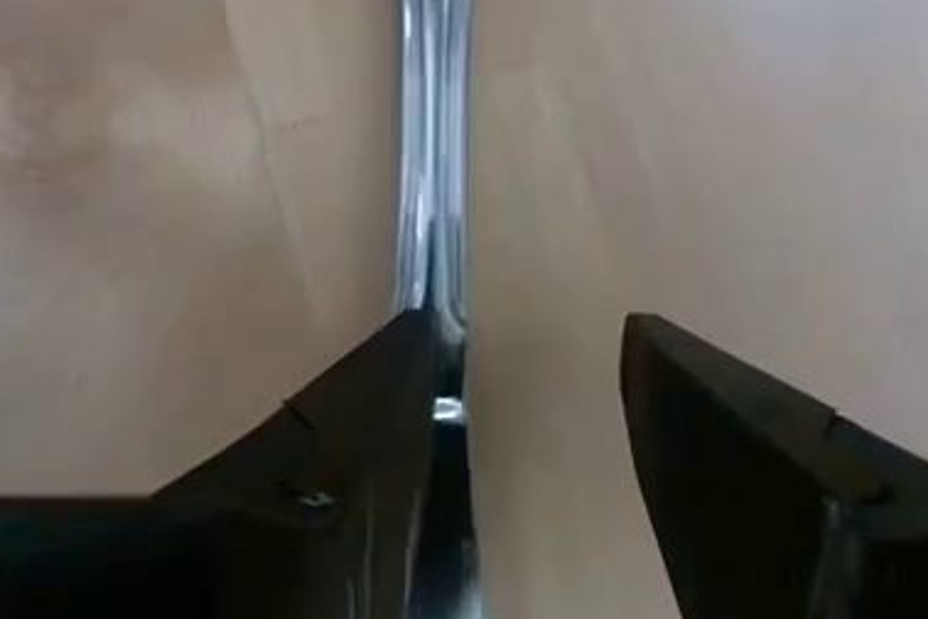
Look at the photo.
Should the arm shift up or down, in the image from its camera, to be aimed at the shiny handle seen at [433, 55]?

up

